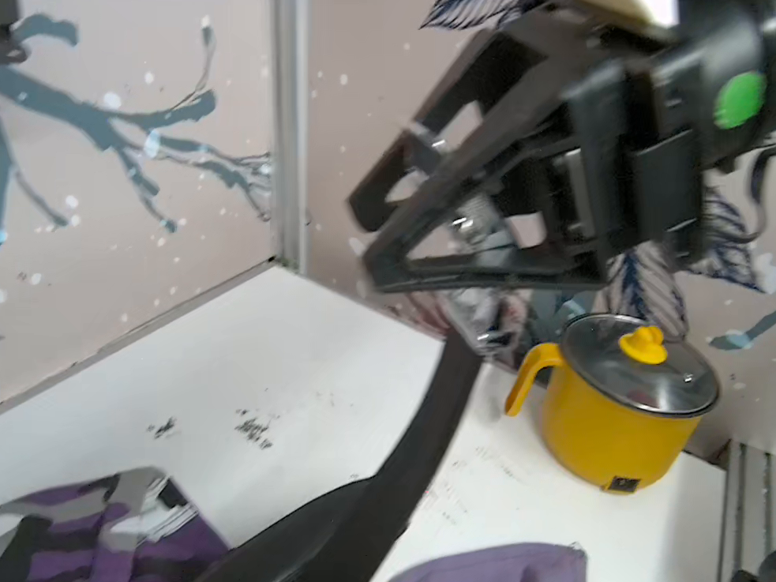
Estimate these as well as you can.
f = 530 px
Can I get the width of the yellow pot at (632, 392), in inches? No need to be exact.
7 inches.
